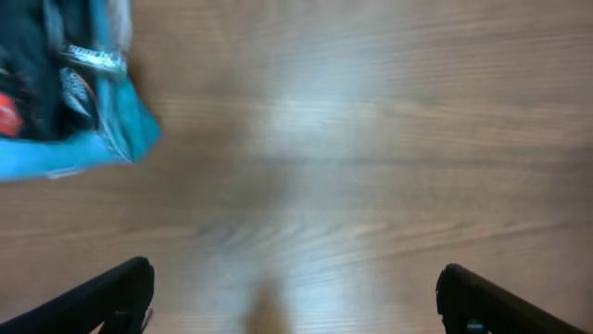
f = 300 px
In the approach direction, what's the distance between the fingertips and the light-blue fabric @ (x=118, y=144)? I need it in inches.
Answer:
8.2 in
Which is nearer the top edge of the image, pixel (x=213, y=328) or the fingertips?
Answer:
the fingertips
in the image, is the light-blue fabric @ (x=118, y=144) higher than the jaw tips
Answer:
yes
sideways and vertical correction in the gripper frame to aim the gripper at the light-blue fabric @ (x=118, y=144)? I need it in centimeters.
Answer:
17.9 cm left, 3.8 cm down
